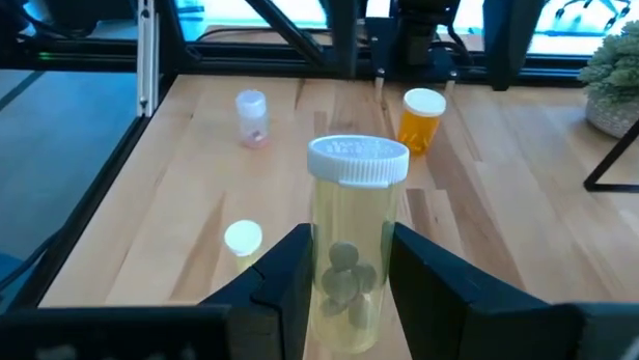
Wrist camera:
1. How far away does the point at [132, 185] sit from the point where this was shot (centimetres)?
The image puts the point at [132, 185] at a depth of 35.8 cm.
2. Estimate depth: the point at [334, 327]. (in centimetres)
In this image, the depth of the point at [334, 327] is roughly 9.9 cm.
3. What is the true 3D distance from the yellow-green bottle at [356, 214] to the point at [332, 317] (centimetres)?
The distance separating the yellow-green bottle at [356, 214] and the point at [332, 317] is roughly 3.4 cm.
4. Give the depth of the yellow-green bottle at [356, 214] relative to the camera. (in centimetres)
The image puts the yellow-green bottle at [356, 214] at a depth of 8.7 cm.
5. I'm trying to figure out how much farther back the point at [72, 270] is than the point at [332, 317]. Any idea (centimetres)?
Behind the point at [332, 317], at a greater camera distance, sits the point at [72, 270], by 19.1 cm.
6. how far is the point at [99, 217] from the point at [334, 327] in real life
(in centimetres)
In the real scene, the point at [334, 327] and the point at [99, 217] are separated by 31.8 cm, point to point.
